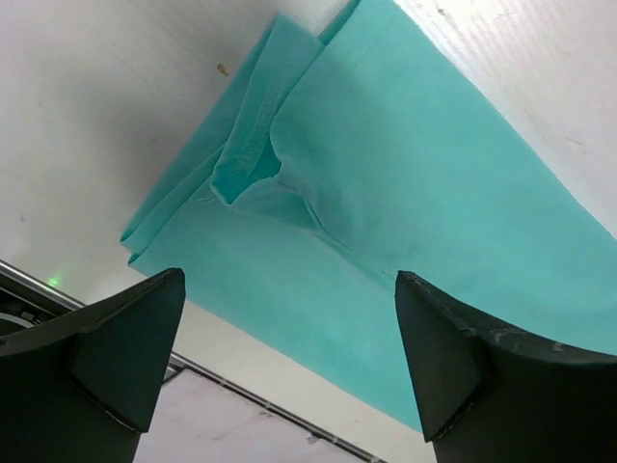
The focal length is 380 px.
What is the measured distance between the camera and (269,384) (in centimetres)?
34.0

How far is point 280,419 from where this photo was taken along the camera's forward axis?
367 millimetres

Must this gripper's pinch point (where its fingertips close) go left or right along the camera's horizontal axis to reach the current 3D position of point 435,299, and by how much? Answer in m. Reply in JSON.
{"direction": "right", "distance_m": 0.044}

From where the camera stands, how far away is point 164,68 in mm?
181

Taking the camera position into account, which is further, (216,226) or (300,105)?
(216,226)

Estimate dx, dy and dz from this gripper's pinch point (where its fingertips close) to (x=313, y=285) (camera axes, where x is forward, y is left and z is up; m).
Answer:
(0.115, -0.014, -0.019)

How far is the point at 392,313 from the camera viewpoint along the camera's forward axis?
27.9cm

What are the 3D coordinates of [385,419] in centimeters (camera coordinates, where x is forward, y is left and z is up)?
(37.2, -8.3, -18.2)

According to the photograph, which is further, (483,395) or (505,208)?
(505,208)

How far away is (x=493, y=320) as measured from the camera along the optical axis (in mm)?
93

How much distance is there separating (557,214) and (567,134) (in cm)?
5.2

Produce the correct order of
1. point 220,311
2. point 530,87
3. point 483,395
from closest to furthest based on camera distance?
1. point 483,395
2. point 530,87
3. point 220,311

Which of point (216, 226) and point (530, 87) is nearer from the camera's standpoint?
point (530, 87)

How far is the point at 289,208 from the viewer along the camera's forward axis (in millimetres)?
223

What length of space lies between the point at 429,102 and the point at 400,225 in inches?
2.94

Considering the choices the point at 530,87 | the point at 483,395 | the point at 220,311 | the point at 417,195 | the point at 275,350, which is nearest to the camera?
the point at 483,395

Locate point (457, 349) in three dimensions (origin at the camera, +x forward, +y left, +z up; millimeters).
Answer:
(89, -37, -27)

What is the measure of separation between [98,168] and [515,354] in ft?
0.72

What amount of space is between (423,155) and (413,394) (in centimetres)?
23.8

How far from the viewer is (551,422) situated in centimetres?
5.8

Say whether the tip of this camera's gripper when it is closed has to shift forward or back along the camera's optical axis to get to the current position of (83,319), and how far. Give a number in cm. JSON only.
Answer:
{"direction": "back", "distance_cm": 5.7}

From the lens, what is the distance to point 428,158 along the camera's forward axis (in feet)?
0.68

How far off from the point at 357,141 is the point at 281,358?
0.20 meters

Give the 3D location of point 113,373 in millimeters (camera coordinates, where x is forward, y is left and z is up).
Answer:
(95, 48, -35)

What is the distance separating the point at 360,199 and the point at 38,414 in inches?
7.17

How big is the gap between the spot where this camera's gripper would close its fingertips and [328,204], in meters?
0.08

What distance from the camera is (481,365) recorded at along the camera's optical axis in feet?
0.25
